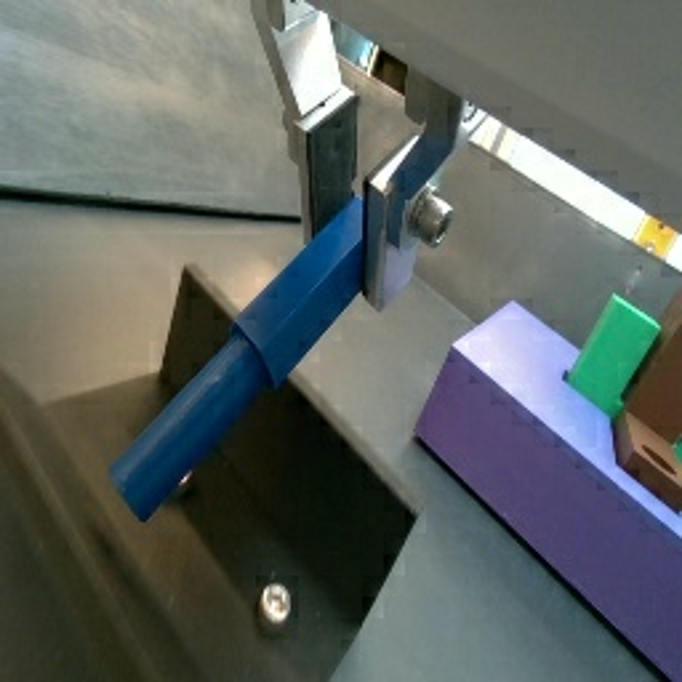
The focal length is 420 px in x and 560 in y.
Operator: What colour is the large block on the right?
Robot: Purple.
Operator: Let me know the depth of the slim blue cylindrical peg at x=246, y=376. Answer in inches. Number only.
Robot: 4.9
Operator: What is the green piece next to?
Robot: The green piece is next to a brown piece.
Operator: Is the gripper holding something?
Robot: Yes, the gripper is holding an object between its fingers.
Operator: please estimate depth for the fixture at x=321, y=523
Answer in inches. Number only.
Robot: 5.9
